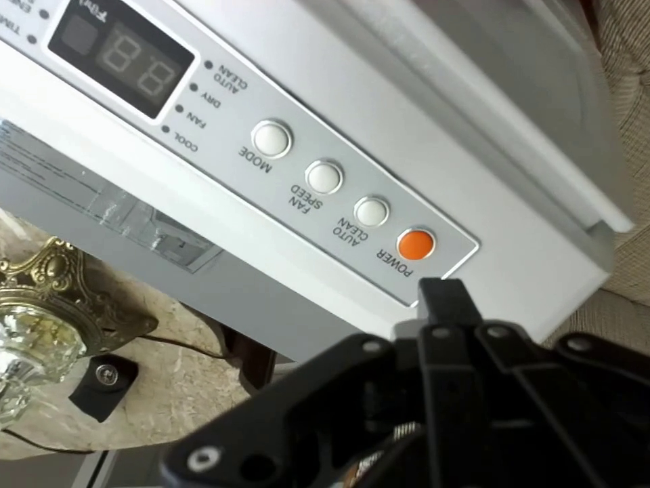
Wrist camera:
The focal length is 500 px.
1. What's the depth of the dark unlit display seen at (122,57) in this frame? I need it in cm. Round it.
Maybe 18 centimeters.
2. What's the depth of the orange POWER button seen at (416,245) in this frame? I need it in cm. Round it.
Maybe 22 centimeters.
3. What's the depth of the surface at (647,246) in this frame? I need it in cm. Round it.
Maybe 67 centimeters.
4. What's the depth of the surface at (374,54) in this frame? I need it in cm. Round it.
Maybe 19 centimeters.
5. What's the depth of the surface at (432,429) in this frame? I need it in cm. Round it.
Maybe 8 centimeters.
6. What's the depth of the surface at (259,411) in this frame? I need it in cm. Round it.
Maybe 10 centimeters.
